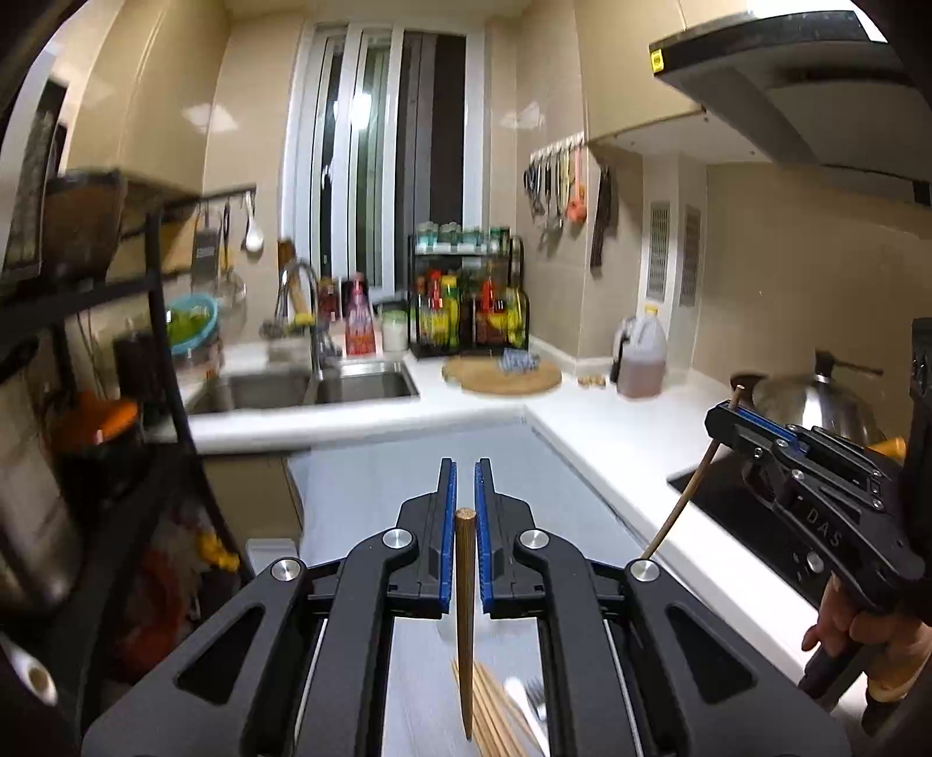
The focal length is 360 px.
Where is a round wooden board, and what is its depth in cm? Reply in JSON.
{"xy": [501, 376], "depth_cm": 98.8}
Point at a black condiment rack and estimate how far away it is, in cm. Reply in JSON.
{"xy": [466, 314], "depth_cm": 122.4}
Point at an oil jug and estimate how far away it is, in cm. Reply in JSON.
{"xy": [641, 361], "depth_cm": 85.2}
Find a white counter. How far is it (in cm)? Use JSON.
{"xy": [611, 442], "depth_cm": 68.1}
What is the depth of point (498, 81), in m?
1.062
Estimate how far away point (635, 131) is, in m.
0.635
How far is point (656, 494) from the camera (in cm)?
51.1
